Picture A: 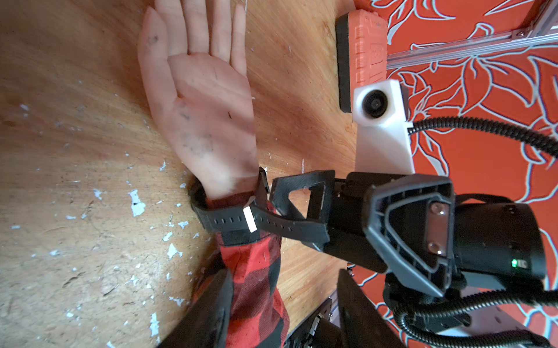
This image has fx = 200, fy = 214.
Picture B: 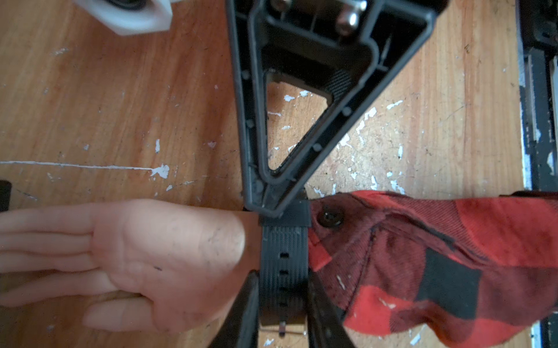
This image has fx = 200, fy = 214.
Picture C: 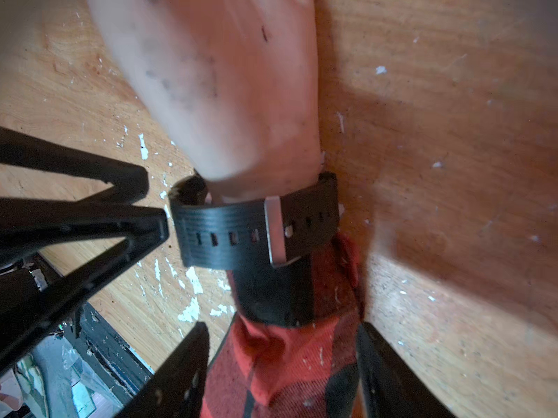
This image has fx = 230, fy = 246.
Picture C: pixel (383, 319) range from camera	13 centimetres
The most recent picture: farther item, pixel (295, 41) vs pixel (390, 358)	pixel (295, 41)
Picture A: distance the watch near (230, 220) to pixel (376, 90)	15 centimetres
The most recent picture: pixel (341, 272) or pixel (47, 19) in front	pixel (341, 272)
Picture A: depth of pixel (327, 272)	51 centimetres
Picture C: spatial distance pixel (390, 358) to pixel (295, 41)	12 centimetres
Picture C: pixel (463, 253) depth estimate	11 centimetres
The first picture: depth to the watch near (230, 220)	16 centimetres
